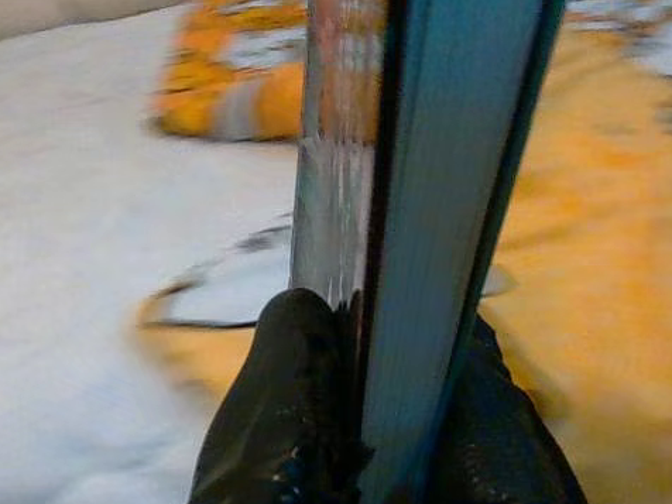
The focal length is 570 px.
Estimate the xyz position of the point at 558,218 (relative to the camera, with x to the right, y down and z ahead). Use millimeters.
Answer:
(154, -23, 408)

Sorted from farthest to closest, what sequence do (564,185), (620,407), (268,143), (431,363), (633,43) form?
(633,43), (268,143), (564,185), (620,407), (431,363)

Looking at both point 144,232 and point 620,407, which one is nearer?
point 620,407

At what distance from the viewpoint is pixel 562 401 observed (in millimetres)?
305

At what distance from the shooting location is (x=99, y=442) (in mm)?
341

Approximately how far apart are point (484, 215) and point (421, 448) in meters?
0.027

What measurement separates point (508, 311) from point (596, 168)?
0.532 feet

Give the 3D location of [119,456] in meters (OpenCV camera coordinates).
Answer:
(-0.129, 0.122, 0.336)

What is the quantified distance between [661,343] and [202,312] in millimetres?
270

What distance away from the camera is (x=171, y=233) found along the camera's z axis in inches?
19.37

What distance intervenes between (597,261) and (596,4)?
685mm

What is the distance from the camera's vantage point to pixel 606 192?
418 millimetres

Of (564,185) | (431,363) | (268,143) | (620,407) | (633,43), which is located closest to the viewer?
(431,363)

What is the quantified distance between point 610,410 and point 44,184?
0.563 meters

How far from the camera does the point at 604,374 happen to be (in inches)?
12.34

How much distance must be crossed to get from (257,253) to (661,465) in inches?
10.88

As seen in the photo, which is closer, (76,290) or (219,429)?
(219,429)

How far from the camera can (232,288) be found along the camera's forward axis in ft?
1.282

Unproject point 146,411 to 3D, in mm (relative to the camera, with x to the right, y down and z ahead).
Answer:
(-117, 99, 350)

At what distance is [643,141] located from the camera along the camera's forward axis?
1.522 ft

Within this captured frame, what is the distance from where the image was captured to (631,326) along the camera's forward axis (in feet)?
1.081

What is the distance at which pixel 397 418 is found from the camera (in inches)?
2.46

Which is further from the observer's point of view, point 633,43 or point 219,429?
point 633,43
